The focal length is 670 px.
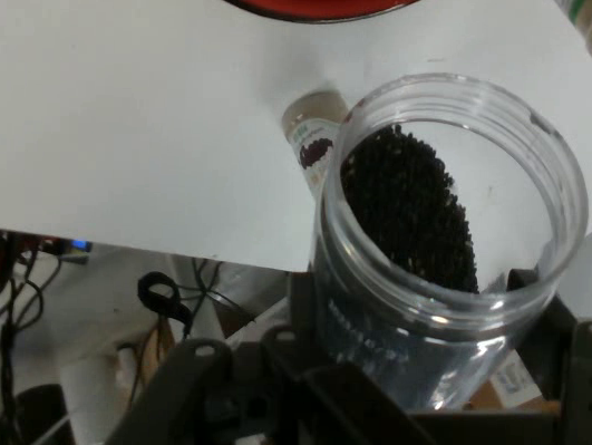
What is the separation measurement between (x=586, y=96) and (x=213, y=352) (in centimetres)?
42.6

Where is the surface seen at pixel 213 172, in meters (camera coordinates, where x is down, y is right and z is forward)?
(-0.029, -0.048, 0.390)

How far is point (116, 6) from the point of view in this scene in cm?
27.3

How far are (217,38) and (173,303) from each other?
47.9 centimetres

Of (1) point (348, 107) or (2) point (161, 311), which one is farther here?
(2) point (161, 311)

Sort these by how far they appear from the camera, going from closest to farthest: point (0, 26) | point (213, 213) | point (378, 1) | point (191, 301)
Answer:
point (378, 1), point (0, 26), point (213, 213), point (191, 301)

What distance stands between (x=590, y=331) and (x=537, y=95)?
0.34 metres

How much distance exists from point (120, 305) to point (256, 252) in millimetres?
1205

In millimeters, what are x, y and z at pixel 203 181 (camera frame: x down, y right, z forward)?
(-24, -54, 394)

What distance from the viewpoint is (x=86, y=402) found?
1.75 m

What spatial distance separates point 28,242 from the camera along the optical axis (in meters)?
0.70

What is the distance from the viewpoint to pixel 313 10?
0.752 feet

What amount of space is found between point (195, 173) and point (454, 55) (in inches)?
6.35

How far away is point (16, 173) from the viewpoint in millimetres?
332

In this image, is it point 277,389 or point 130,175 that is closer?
point 277,389

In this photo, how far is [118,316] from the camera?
5.483ft

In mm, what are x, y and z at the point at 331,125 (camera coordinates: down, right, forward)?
(-51, 19, 355)

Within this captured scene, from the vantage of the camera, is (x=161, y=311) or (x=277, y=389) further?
(x=161, y=311)

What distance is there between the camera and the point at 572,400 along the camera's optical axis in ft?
0.37

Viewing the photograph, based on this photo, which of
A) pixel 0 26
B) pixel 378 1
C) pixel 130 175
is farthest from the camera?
pixel 130 175

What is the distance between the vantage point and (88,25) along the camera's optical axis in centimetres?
27.6

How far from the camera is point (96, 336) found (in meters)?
1.71

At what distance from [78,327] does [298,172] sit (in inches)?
53.20
